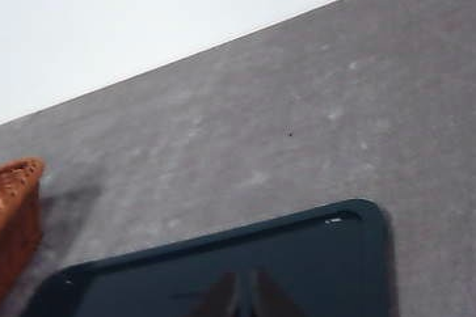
Give the depth of the black tray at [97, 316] relative to the camera.
Approximately 40.1 cm
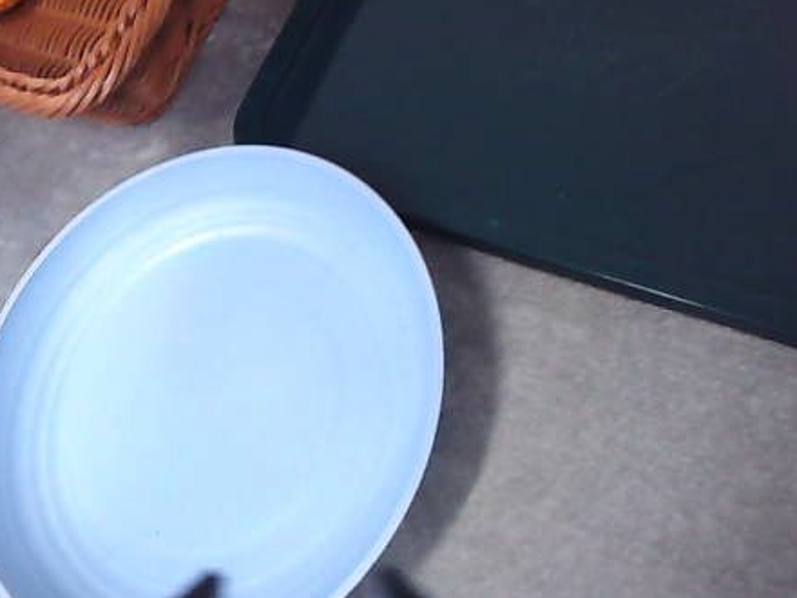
Give the depth of the brown wicker basket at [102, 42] relative to the camera.
Approximately 31.0 cm
